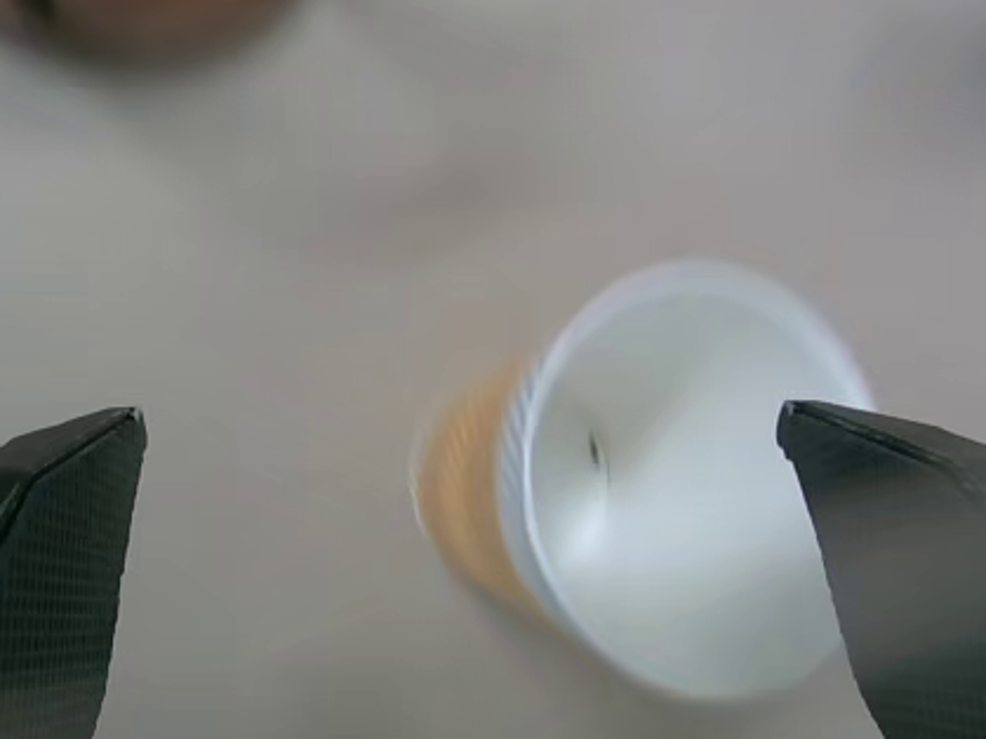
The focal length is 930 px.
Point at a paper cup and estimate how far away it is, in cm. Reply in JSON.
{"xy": [610, 485], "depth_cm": 23.8}
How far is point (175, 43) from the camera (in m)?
0.223
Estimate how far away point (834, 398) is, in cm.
16.5
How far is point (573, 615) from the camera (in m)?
0.151
